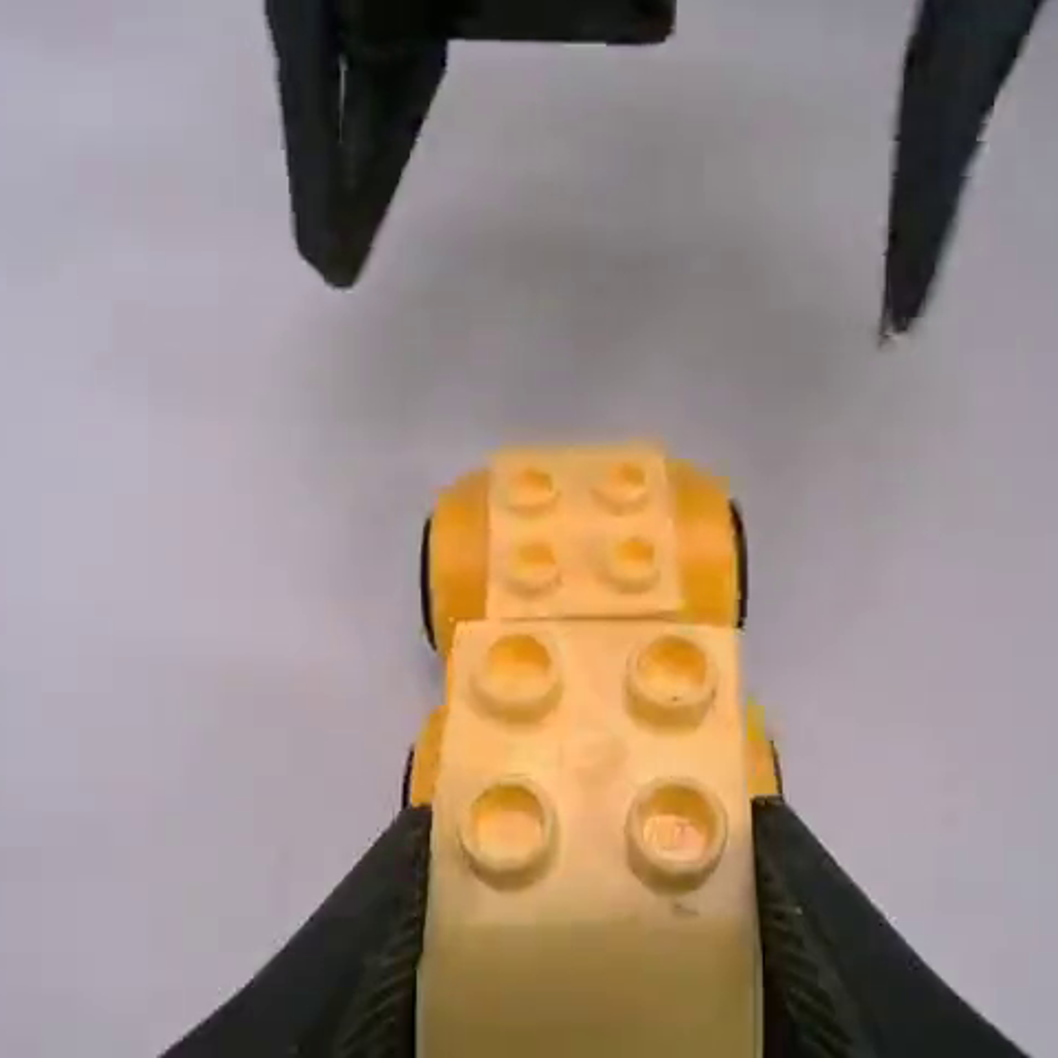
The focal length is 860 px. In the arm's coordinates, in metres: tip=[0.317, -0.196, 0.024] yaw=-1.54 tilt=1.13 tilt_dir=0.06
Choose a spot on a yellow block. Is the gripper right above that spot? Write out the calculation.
Yellow block: pixel (587, 937)
Going straight down, the gripper lands at: (594, 849)
Gap right in the picture ~ 0.000 m
Gap up in the picture ~ -0.012 m
Picture right, in the arm's axes = (cos(yaw), sin(yaw)) = (cos(-1.54), sin(-1.54)) = (0.031, -1.000)
Picture up, in the arm's axes = (-sin(yaw), cos(yaw)) = (1.000, 0.031)
Move = gap right * picture right + gap up * picture up = 0.000 * (0.031, -1.000) + (-0.012) * (1.000, 0.031) = (-0.012, 0.000) m
Target = tip + move = (0.317, -0.196) + (-0.012, 0.000) = (0.305, -0.196) m
Length of the move = sqrt((-0.012)**2 + 0.000**2) = 0.012 m
Lined up (within 0.02 m)? 0.012 < 0.02, so yes
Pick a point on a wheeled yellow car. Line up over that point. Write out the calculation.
Wheeled yellow car: pixel (706, 541)
Going straight down, the gripper lands at: (594, 849)
Gap right in the picture ~ 0.017 m
Gap up in the picture ~ 0.049 m
Picture right, in the arm's axes = (cos(yaw), sin(yaw)) = (cos(-1.54), sin(-1.54)) = (0.031, -1.000)
Picture up, in the arm's axes = (-sin(yaw), cos(yaw)) = (1.000, 0.031)
Move = gap right * picture right + gap up * picture up = 0.017 * (0.031, -1.000) + 0.049 * (1.000, 0.031) = (0.050, -0.015) m
Target = tip + move = (0.317, -0.196) + (0.050, -0.015) = (0.367, -0.211) m
Length of the move = sqrt(0.050**2 + (-0.015)**2) = 0.052 m
Lined up already (within 0.02 m)? 0.052 >= 0.02, so no
